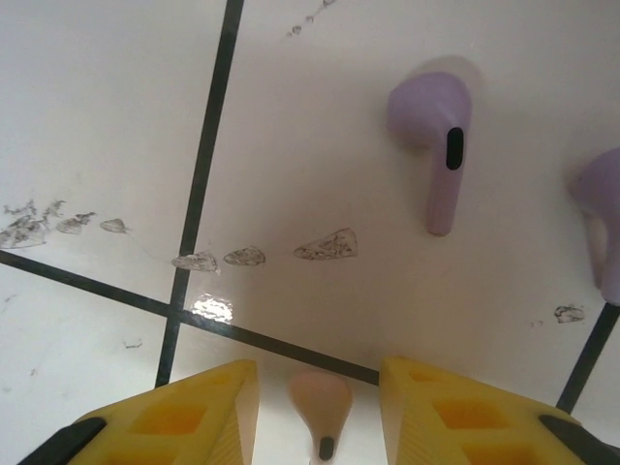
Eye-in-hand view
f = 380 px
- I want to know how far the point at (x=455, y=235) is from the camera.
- 87 mm.
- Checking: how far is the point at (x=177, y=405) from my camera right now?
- 70 mm.
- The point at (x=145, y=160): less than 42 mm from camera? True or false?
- False.
